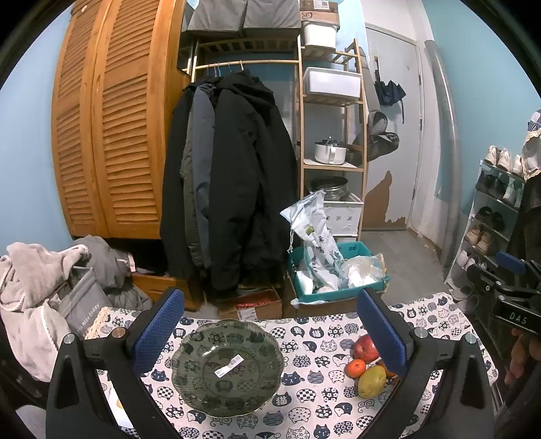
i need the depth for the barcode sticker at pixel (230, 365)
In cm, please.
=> ~39.3 cm
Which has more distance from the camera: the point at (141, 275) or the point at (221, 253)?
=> The point at (141, 275)
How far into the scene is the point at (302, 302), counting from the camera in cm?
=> ~64.3 cm
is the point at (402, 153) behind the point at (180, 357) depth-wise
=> Yep
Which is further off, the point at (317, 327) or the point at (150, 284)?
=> The point at (150, 284)
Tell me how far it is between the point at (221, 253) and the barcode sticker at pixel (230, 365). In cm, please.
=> ~35.6 cm
